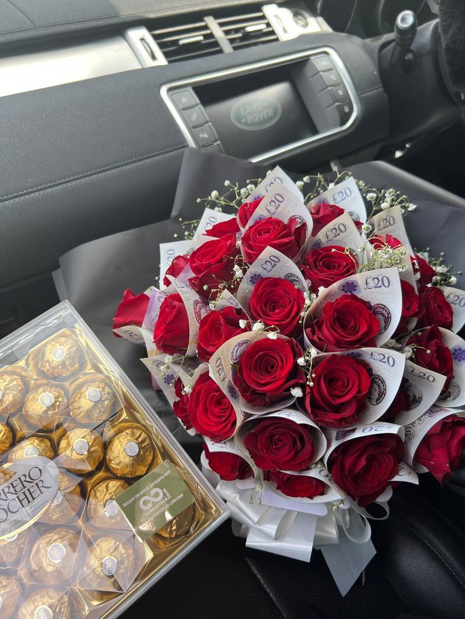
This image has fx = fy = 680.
Let me know the depth of the green recycling label seen at 155,500. Round it.

Around 37 cm.

Determine whether the gold foil wrapped chocolate seen at 54,557 is located at a distance greater than 20 cm from the camera. (yes/no)

Yes

what's the real distance the green recycling label seen at 155,500 to the gold foil wrapped chocolate seen at 54,557
Round it.

I get 6 cm.

Depth to the spot at 92,437, please. Round it.

39 cm.

What's the camera's distance to the spot at 364,322? Round it.

About 34 cm from the camera.

Along the viewing direction, how far away is the spot at 365,336? Round it.

34 cm.

What's the range from the camera to the spot at 76,498? Round it.

The spot at 76,498 sits about 38 cm away.

The spot at 364,322 from the spot at 76,498, distance? Round it.

Somewhere around 18 cm.

